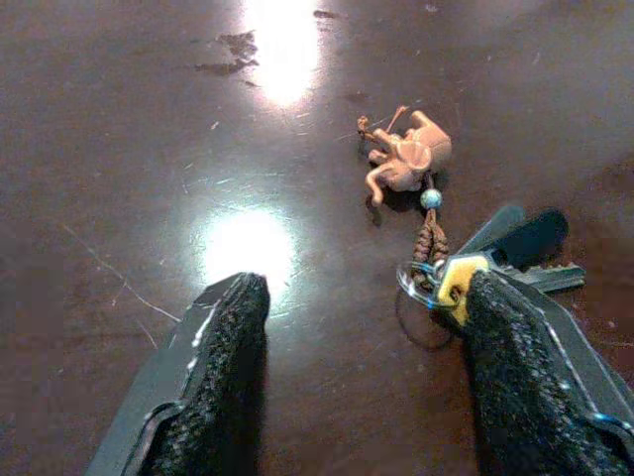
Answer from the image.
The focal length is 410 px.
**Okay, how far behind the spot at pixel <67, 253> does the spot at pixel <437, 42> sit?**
66 mm

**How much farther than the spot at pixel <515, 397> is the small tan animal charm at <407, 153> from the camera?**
54 mm

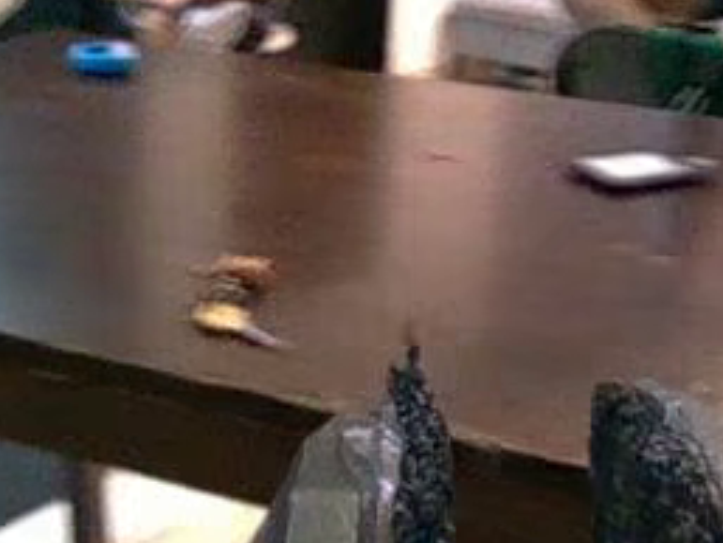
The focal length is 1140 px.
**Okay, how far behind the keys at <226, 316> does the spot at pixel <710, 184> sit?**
305 mm

